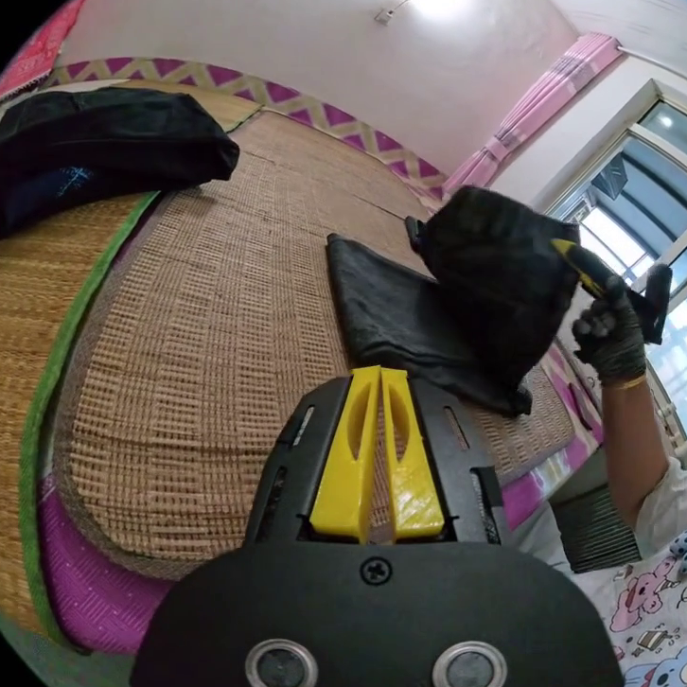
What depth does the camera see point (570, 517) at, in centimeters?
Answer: 84.5 centimeters
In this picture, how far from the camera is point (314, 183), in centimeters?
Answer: 67.9 centimeters
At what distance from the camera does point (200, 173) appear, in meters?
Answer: 0.359 meters
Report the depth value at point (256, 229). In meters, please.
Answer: 0.408 meters
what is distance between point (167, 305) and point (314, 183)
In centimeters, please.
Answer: 59.6 centimeters
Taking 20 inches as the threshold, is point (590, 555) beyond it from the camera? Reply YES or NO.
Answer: YES
